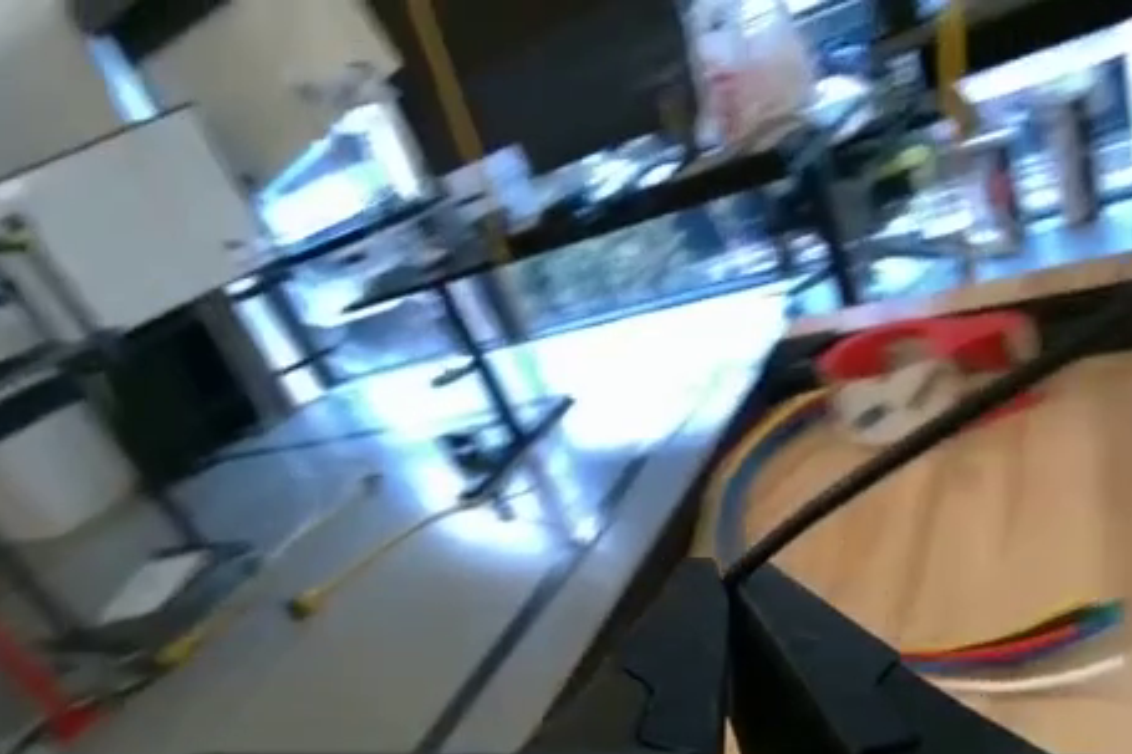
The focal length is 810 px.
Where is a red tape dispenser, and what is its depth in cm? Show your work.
Location: (906, 364)
Endpoints: (834, 411), (1001, 311)
Apparent size = √((1001 - 834)² + (411 - 311)²) = 195 px
Physical size ≈ 12.5 cm
Depth = focal length · physical size / apparent size = 810 · 12.5 / 195 = 51.9 cm
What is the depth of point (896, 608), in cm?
40.9
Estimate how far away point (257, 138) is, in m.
3.920
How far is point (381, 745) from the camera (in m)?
1.813
